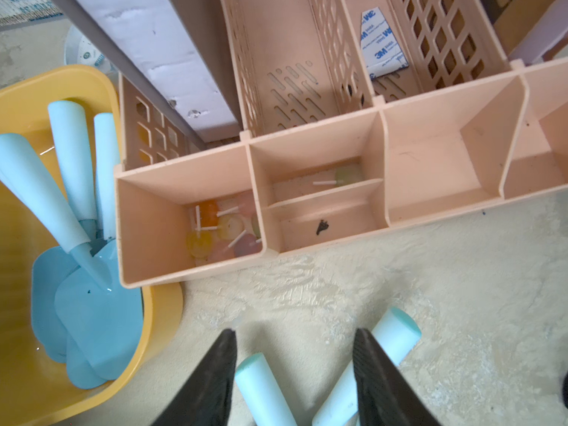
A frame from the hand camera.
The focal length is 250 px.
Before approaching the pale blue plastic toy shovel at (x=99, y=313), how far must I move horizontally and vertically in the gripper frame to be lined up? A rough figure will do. left 15 cm / down 7 cm
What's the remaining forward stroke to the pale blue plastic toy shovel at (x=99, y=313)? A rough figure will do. 8 cm
